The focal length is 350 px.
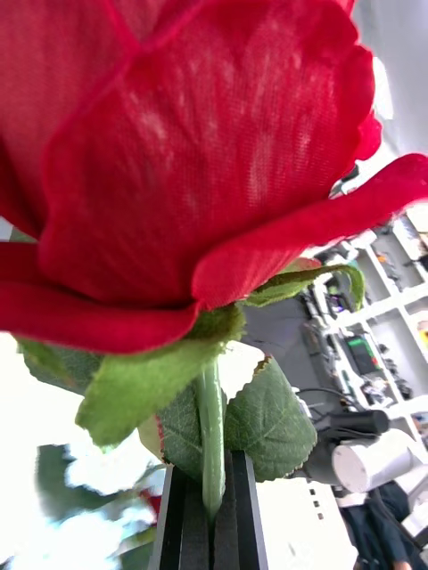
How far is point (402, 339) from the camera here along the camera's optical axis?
503.6 cm

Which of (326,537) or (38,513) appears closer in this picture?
(38,513)

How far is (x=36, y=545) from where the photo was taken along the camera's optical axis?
342mm

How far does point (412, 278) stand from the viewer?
532.1 centimetres

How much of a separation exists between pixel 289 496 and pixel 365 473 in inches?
16.08

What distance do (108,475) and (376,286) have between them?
567.6cm

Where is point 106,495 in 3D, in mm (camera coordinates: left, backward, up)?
(118, -388, -236)

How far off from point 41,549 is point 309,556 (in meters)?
0.634

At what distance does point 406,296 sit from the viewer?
5211 millimetres

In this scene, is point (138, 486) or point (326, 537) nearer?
point (138, 486)

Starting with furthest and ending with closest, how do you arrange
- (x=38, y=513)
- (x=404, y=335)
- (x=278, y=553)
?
(x=404, y=335) → (x=278, y=553) → (x=38, y=513)

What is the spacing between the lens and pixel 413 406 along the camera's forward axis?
182.83 inches

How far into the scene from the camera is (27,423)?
1.276 ft

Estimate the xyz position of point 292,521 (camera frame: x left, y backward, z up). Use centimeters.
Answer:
(-18.3, -78.5, -53.8)

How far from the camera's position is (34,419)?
39.8cm

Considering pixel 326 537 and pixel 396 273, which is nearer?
pixel 326 537

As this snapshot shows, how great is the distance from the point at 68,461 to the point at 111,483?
0.069 metres

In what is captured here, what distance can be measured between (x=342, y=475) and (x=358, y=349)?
9.553 feet

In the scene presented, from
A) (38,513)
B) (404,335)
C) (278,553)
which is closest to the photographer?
(38,513)

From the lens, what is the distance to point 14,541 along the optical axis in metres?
0.328

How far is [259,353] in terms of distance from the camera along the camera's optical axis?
1131 millimetres

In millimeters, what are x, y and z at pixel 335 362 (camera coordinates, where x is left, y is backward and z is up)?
(-1700, -4801, -1060)

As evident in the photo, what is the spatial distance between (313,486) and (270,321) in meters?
3.123
